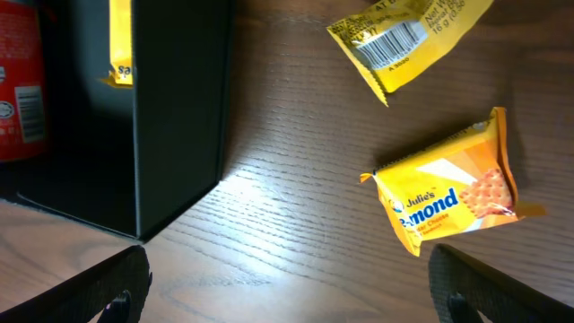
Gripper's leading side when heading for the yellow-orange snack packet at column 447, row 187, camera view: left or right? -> Right.
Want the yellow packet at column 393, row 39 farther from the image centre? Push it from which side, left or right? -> Left.
